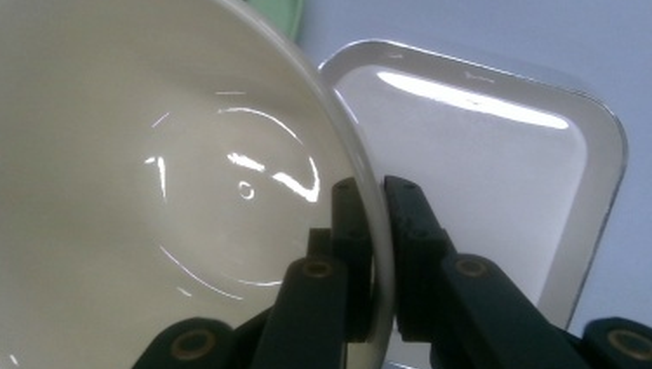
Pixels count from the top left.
Q1. Where along the depth axis is the spot at (564,68), counting from the camera?
A1. 0.175 m.

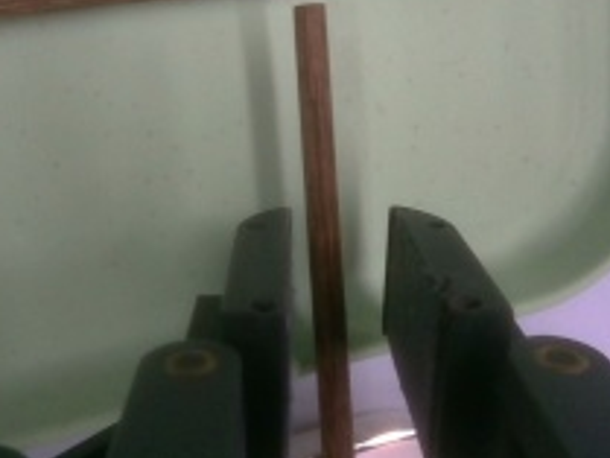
Q2. Where along the depth axis is the spot at (459,293), counting from the camera?
A2. 0.075 m.

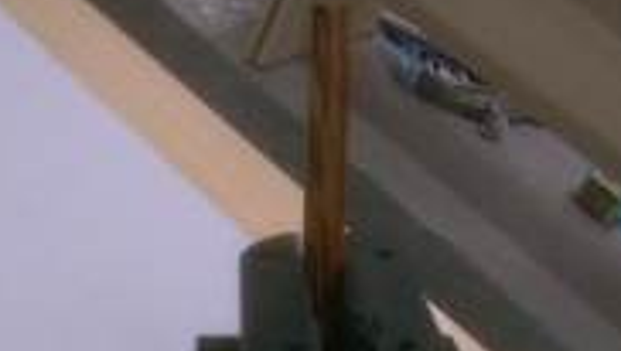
Q3. Where along the depth axis is the spot at (424,335), counting from the camera?
A3. 0.079 m.

